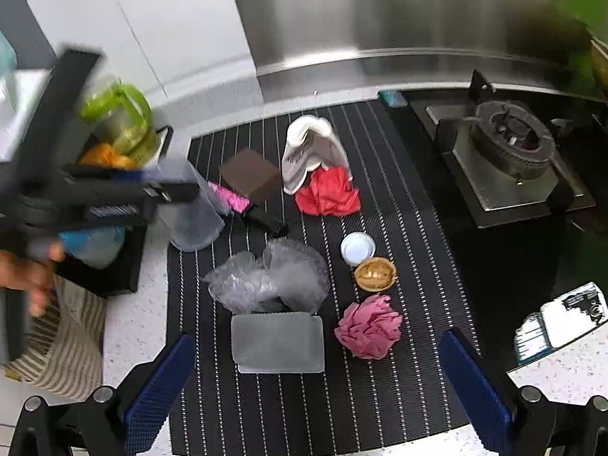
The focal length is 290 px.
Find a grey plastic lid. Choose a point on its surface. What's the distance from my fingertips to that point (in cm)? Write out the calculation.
Where the fingertips would meet: pixel (316, 332), depth ~ 12.9 cm
Grey plastic lid: pixel (278, 343), depth ~ 22.4 cm
Ahead = object depth - fingertip depth = 22.4 - 12.9 = 9.5 cm
Right of the fingertips ~ -3.0 cm
Down from the fingertips ~ 3.7 cm
Straight-line distance = sqrt(ahead**2 + right**2 + down**2) = sqrt(9.5**2 + (-3.0)**2 + 3.7**2) = 10.6 cm
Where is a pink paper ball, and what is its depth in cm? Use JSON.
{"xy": [370, 327], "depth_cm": 22.6}
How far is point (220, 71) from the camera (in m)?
0.372
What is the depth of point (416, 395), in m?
0.218
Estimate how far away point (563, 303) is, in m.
0.219
